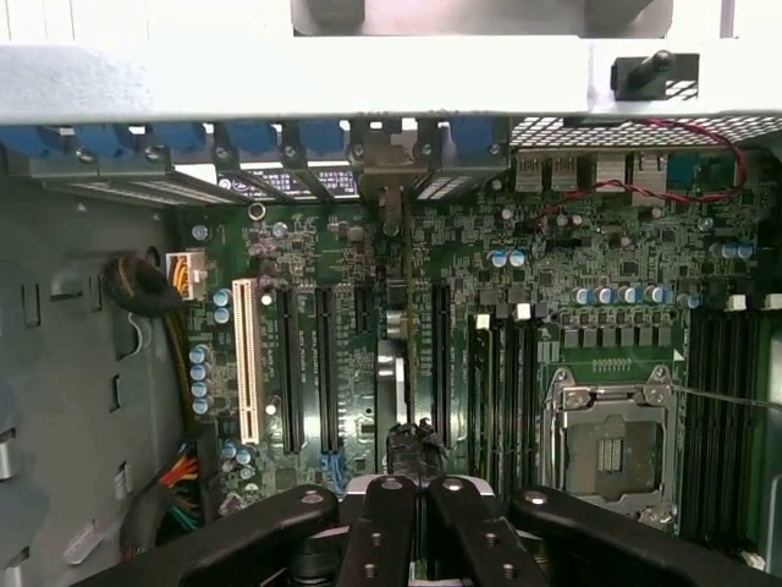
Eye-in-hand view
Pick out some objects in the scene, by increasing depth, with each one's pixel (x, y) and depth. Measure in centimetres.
1. red wire: [739, 159], 22.6 cm
2. white expansion slot: [243, 290], 24.4 cm
3. blue capacitor: [221, 297], 24.8 cm
4. blue capacitor: [221, 316], 24.9 cm
5. blue capacitor: [517, 258], 24.9 cm
6. blue capacitor: [199, 354], 25.0 cm
7. blue capacitor: [497, 258], 25.1 cm
8. blue capacitor: [198, 372], 25.1 cm
9. blue capacitor: [199, 389], 25.2 cm
10. blue capacitor: [200, 406], 25.2 cm
11. black memory slot: [324, 297], 25.3 cm
12. black memory slot: [288, 362], 25.3 cm
13. black memory slot: [440, 294], 25.3 cm
14. blue capacitor: [744, 251], 25.5 cm
15. blue capacitor: [629, 295], 25.5 cm
16. blue capacitor: [230, 450], 25.7 cm
17. blue capacitor: [243, 456], 25.8 cm
18. green motherboard: [524, 345], 26.1 cm
19. black memory slot: [529, 398], 26.4 cm
20. black expansion slot: [723, 346], 26.4 cm

